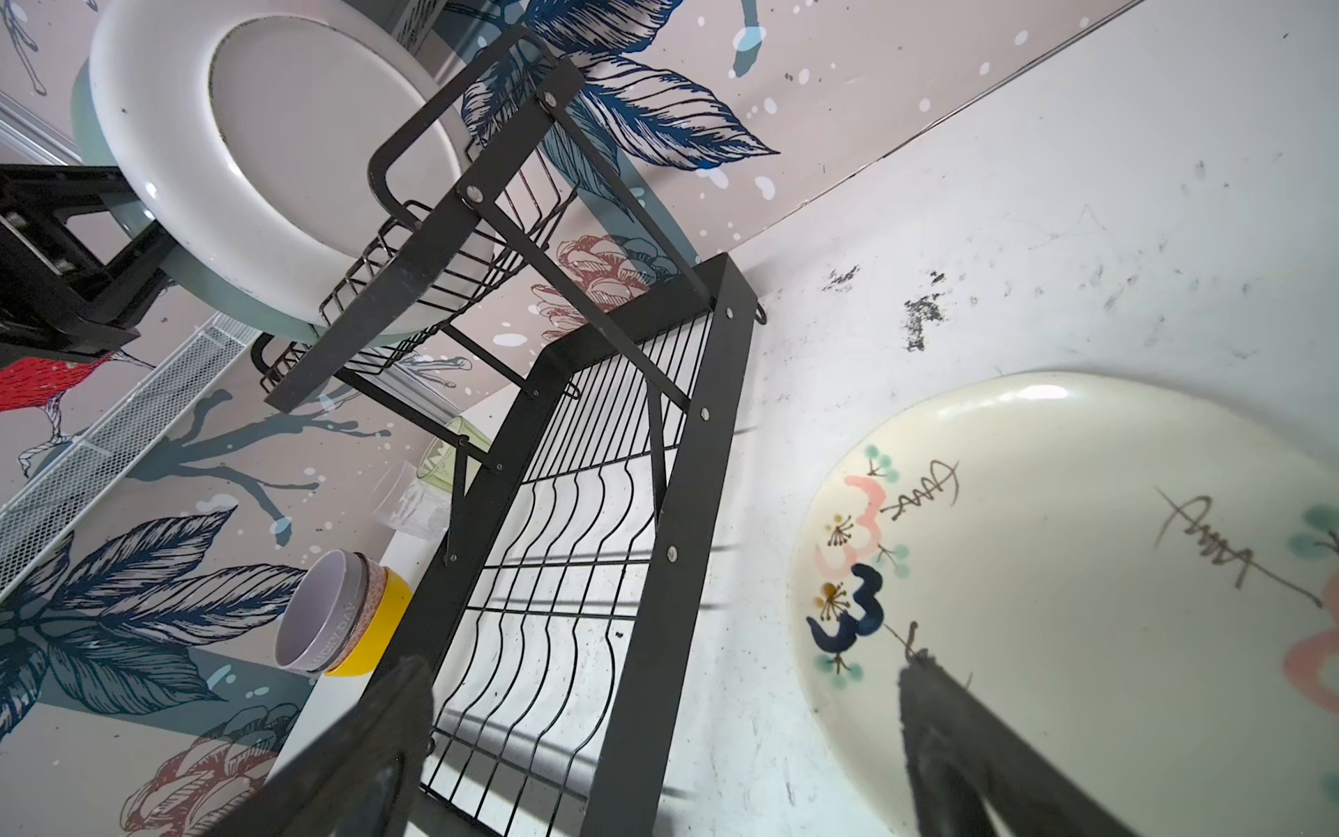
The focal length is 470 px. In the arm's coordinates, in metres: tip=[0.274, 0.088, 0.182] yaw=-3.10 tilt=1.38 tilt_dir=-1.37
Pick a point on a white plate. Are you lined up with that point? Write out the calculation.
White plate: at (1155, 660)
Spot straight below the gripper: (936, 826)
Gap right in the picture ≈ 0.092 m
Gap up in the picture ≈ 0.032 m
Picture right, in the arm's axes = (cos(yaw), sin(yaw)) = (cos(-3.10), sin(-3.10)) = (-0.999, -0.042)
Picture up, in the arm's axes = (-sin(yaw), cos(yaw)) = (0.042, -0.999)
Move = gap right · picture right + gap up · picture up = 0.092 · (-0.999, -0.042) + 0.032 · (0.042, -0.999) = (-0.091, -0.036) m
Goal = tip + move = (0.274, 0.088) + (-0.091, -0.036) = (0.183, 0.052) m
Distance to move = √((-0.091)² + (-0.036)²) = 0.098 m
Lined up (within 0.02 m)? 0.098 ≥ 0.02, so no
